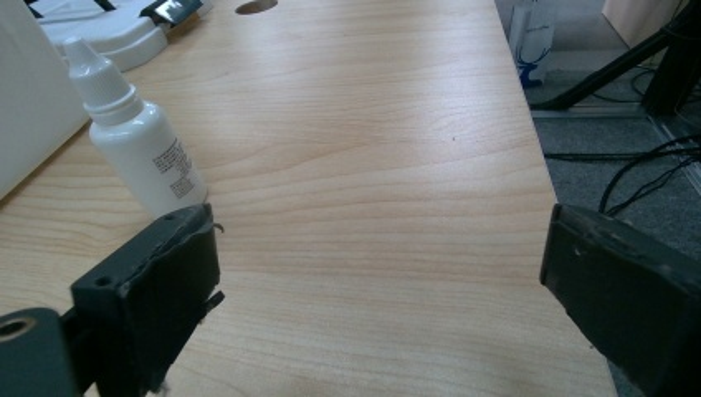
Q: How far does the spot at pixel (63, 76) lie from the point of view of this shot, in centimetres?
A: approx. 23.6 cm
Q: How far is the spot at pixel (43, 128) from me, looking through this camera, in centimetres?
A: approx. 22.3 cm
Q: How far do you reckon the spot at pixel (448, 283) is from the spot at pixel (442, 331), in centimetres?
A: approx. 1.9 cm
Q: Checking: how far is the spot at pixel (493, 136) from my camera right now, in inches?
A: approx. 7.5 in
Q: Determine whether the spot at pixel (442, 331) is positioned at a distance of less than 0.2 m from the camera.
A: yes
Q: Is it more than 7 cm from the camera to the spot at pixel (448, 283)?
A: yes
